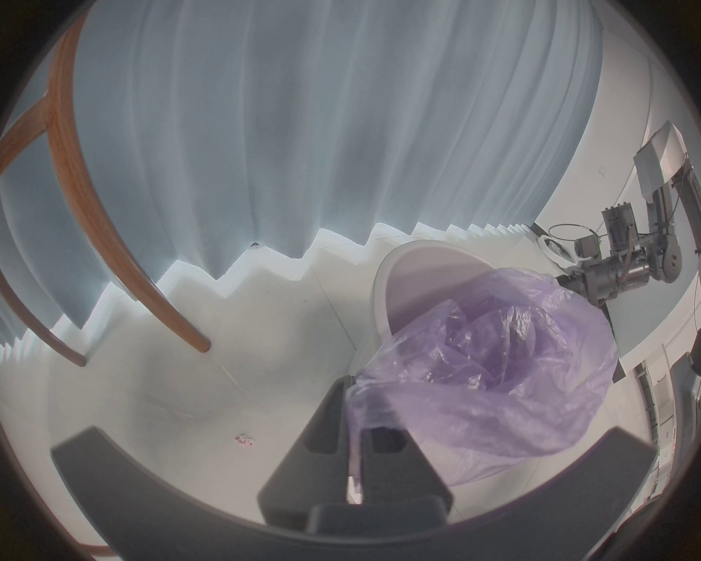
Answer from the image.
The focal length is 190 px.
Who's closer to the camera, the spot at pixel 260,354 or the spot at pixel 282,141?
The spot at pixel 282,141 is closer to the camera.
Who's closer to the camera, the spot at pixel 235,439 or the spot at pixel 281,340?
The spot at pixel 235,439 is closer to the camera.
depth from camera for the spot at pixel 229,138
Use cm.
24.8 centimetres from the camera.
